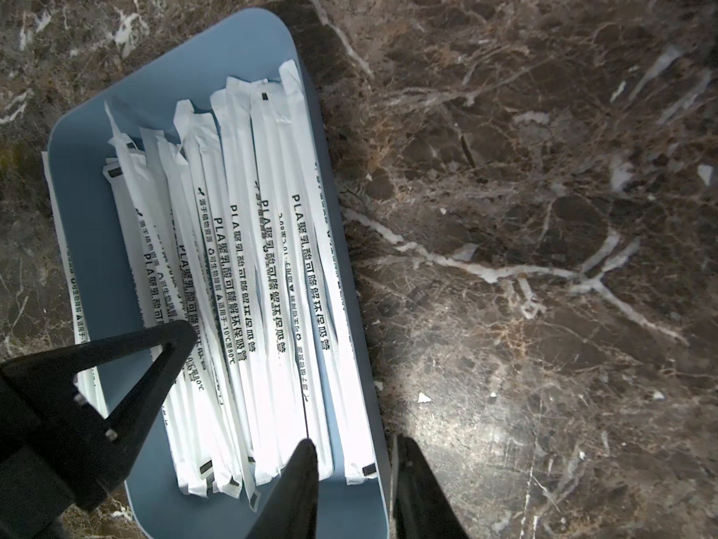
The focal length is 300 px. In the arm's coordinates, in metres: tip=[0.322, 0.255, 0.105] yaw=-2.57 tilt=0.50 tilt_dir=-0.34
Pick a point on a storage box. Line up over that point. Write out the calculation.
Storage box: pixel (244, 49)
Spot straight below the gripper: (402, 355)
Offset right in the image ≈ -0.083 m
Offset up in the image ≈ 0.159 m
Image right, in the arm's axes = (cos(yaw), sin(yaw)) = (cos(-2.57), sin(-2.57)) = (-0.841, -0.541)
Image up, in the arm's axes = (-sin(yaw), cos(yaw)) = (0.541, -0.841)
Move = offset right · image right + offset up · image up = -0.083 · (-0.841, -0.541) + 0.159 · (0.541, -0.841) = (0.156, -0.089) m
Target = tip + move = (0.322, 0.255) + (0.156, -0.089) = (0.478, 0.166) m
Length of the move = √(0.156² + (-0.089)²) = 0.180 m
Lined up to begin with (within 0.02 m)? 0.180 ≥ 0.02, so no
